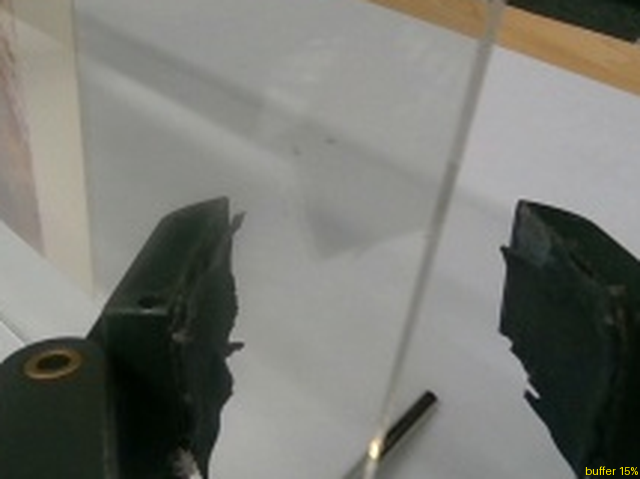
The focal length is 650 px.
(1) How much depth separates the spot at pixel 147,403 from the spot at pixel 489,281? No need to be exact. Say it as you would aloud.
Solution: seven inches
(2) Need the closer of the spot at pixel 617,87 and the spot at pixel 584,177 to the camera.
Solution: the spot at pixel 584,177
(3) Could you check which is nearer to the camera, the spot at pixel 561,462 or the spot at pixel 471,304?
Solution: the spot at pixel 561,462
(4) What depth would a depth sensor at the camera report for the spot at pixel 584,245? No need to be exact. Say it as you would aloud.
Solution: three inches
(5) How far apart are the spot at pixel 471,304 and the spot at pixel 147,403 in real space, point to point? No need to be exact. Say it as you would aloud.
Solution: seven inches
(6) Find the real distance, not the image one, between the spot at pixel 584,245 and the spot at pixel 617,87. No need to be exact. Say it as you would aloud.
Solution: twelve inches
